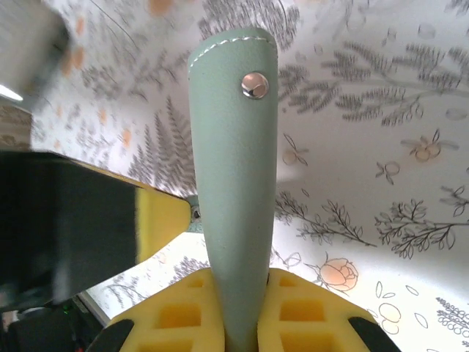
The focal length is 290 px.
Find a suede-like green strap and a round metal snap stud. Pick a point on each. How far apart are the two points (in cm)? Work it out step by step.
Suede-like green strap: at (233, 125), depth ≈ 6.0 cm
Round metal snap stud: at (254, 84), depth ≈ 5.9 cm
Difference in the image plane ≈ 0.9 cm
Depth difference = 6.0 - 5.9 = 0.1 cm
Distance = √(difference in the image plane² + depth difference²) = √(0.9² + 0.1²) = 0.9 cm
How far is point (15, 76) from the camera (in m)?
0.112
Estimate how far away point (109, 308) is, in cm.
30.2
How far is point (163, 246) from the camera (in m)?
0.143
